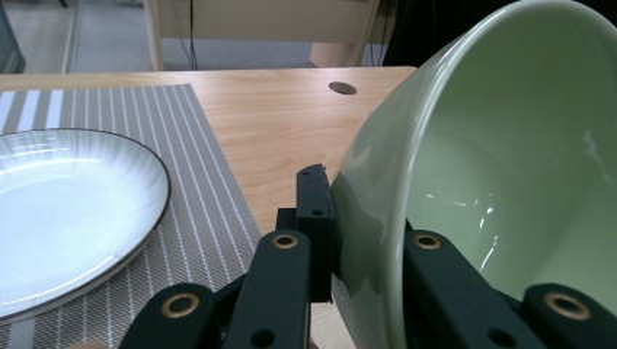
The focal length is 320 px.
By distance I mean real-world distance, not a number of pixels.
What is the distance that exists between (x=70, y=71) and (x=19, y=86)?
169.5 cm

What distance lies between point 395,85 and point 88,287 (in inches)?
21.91

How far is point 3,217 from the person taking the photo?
231mm

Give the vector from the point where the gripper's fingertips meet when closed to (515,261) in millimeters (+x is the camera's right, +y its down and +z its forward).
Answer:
(73, 27, 12)

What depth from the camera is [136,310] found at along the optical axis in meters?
0.20

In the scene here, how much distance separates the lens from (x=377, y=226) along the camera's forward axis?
67 mm

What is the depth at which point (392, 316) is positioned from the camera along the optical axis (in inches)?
2.37

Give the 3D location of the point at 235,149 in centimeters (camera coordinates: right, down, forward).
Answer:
(-8.3, -2.9, 35.5)

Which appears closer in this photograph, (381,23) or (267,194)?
(267,194)

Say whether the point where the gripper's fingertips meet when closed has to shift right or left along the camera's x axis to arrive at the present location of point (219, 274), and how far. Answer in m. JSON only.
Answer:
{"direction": "left", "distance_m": 0.076}

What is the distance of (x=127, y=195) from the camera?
26.4cm

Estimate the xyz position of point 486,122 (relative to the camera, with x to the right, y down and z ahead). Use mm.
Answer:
(65, -19, 115)

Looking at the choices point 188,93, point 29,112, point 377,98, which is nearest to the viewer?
point 29,112

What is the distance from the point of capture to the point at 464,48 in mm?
69

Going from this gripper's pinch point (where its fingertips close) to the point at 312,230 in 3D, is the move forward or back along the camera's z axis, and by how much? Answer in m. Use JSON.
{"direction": "back", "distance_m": 0.034}

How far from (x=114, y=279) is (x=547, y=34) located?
263 millimetres

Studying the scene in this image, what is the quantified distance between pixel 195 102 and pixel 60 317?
29.0 centimetres

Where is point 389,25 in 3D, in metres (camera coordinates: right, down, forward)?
(0.483, -0.895, 1.883)

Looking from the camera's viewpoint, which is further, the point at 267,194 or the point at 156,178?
the point at 267,194

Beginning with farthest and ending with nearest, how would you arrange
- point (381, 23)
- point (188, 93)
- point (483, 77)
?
point (381, 23) > point (188, 93) > point (483, 77)

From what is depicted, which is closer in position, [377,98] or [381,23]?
[377,98]

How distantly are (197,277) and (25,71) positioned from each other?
6.755 ft

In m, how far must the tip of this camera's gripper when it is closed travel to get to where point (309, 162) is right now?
0.25

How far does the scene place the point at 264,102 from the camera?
1.477 feet

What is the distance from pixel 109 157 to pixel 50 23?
2.64m

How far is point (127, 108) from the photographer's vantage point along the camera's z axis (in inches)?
14.86

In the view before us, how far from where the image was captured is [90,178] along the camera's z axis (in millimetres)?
272
